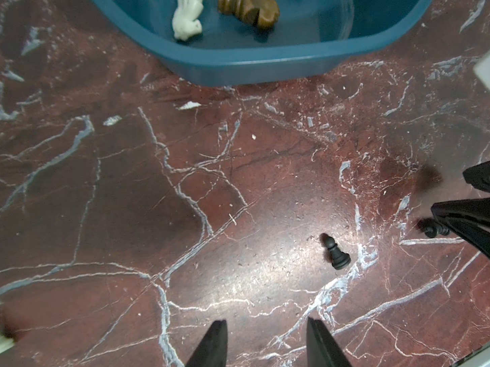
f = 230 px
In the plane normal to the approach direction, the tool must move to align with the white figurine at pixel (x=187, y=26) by 1.9 inches to the left and 4.5 inches up.
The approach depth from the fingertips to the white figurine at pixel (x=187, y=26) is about 4.2 inches.
